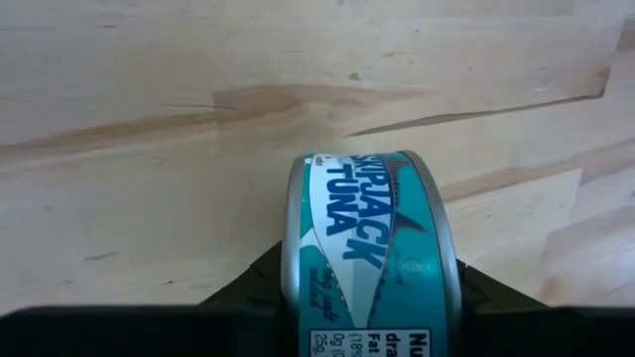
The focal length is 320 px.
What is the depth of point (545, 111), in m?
0.171
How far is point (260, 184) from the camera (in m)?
0.123
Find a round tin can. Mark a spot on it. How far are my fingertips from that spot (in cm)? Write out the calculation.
Where the fingertips would meet: pixel (350, 237), depth ≈ 11.0 cm
Round tin can: pixel (371, 289), depth ≈ 5.5 cm
Ahead = object depth − fingertip depth = 5.5 − 11.0 = -5.5 cm
Right of the fingertips ≈ -0.1 cm
Down from the fingertips ≈ -0.1 cm
Straight-line distance = √(ahead² + right² + down²) = √((-5.5)² + (-0.1)² + (-0.1)²) = 5.5 cm
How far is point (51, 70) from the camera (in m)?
0.087
